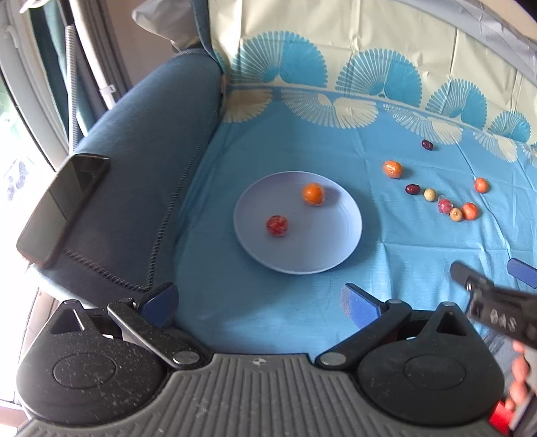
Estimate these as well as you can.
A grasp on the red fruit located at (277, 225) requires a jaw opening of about 31 millimetres.
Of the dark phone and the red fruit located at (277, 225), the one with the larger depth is the red fruit.
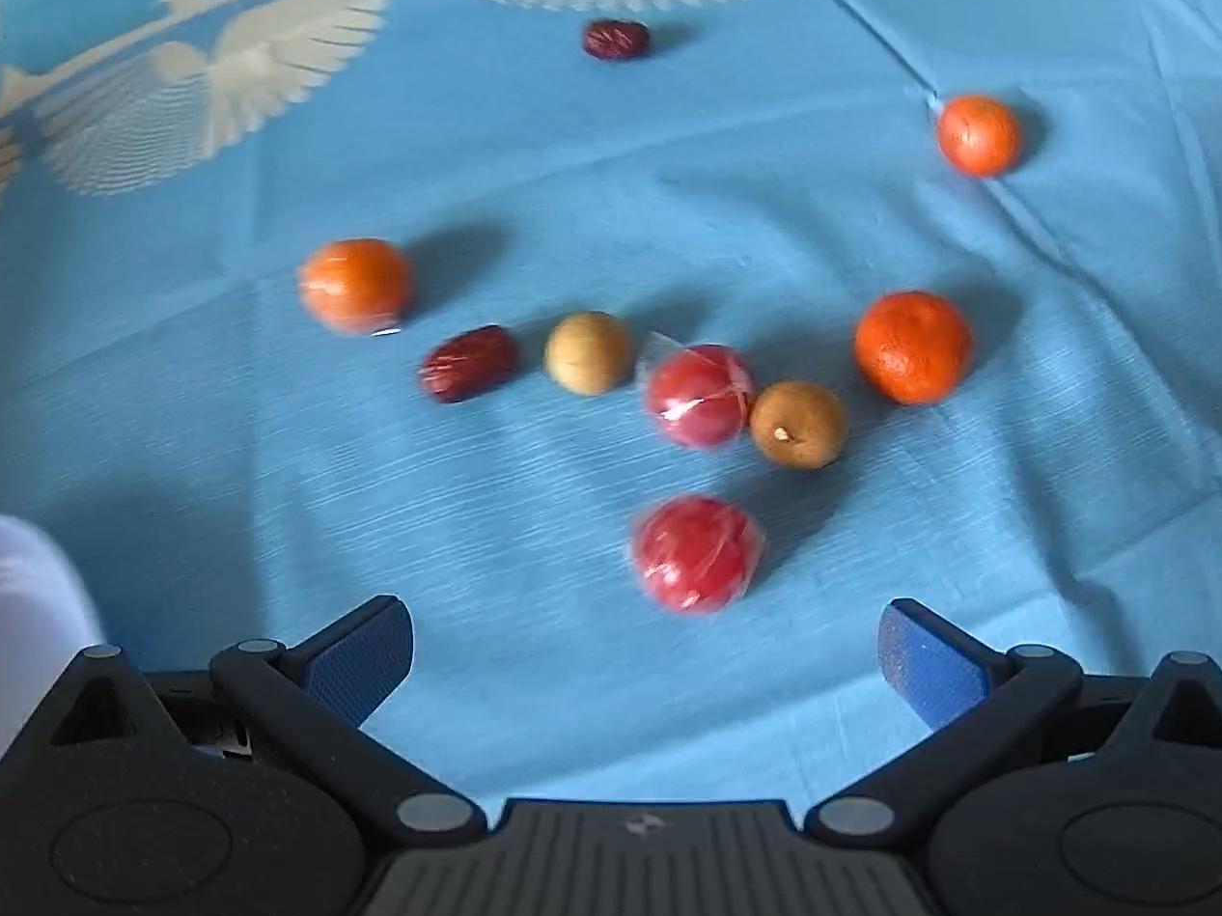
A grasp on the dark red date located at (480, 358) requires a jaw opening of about 20 millimetres.
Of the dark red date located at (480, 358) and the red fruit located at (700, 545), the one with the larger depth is the dark red date.
